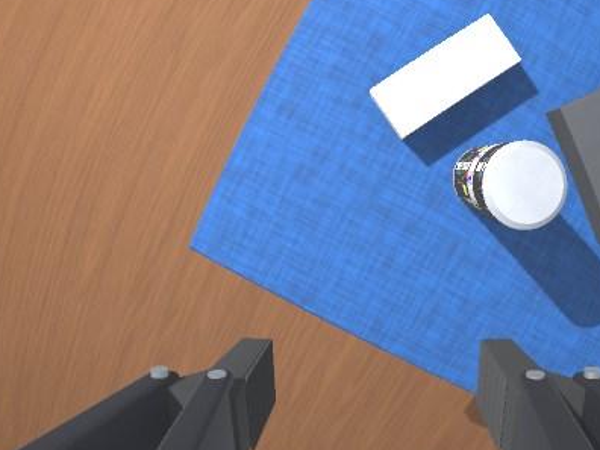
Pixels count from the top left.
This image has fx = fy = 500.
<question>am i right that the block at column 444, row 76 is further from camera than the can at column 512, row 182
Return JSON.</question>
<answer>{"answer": true}</answer>
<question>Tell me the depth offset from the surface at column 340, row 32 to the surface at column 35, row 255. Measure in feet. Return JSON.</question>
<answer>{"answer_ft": 3.5}</answer>
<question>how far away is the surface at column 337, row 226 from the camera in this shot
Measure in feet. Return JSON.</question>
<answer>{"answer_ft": 1.4}</answer>
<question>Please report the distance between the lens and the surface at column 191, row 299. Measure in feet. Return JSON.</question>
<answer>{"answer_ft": 4.5}</answer>
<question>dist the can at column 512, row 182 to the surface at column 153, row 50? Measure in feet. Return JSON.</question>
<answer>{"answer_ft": 4.1}</answer>
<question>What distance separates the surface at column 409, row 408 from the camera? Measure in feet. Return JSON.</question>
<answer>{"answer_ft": 4.3}</answer>
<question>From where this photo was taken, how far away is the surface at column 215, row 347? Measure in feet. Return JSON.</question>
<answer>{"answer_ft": 4.5}</answer>
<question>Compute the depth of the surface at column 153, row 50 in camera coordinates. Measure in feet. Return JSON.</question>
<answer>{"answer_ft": 4.3}</answer>
